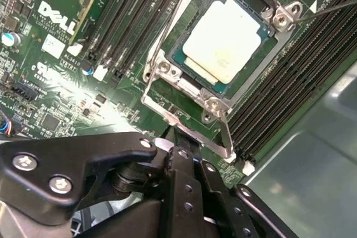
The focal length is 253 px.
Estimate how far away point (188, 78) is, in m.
0.184
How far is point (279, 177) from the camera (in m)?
0.194
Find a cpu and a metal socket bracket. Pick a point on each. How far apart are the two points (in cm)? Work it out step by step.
Cpu: pixel (225, 40), depth: about 17.0 cm
Metal socket bracket: pixel (193, 91), depth: about 18.7 cm
Offset across the image: about 3.7 cm
Depth offset = 18.7 - 17.0 = 1.7 cm
Total distance = sqrt(offset across the image^2 + depth offset^2) = sqrt(3.7^2 + 1.7^2) = 4.1 cm
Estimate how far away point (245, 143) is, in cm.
20.8
